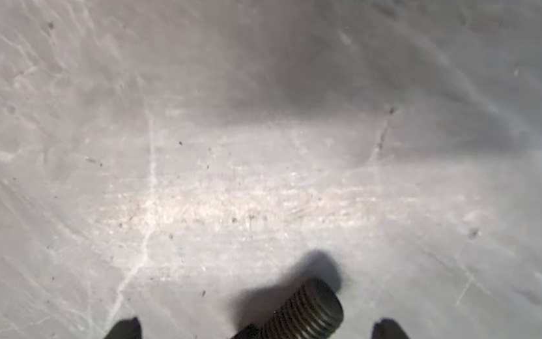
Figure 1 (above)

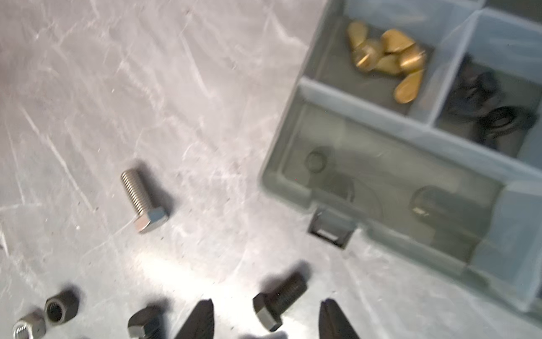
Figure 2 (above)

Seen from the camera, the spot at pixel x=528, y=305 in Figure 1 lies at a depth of 0.146 meters.
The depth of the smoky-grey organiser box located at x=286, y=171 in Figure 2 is 0.219 meters.
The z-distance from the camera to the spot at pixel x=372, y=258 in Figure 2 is 0.212 meters.
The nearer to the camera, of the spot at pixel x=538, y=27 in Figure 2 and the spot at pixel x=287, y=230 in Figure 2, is the spot at pixel x=538, y=27 in Figure 2.
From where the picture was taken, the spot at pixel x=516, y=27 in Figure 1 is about 0.112 meters away.
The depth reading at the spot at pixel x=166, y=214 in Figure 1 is 0.149 meters.
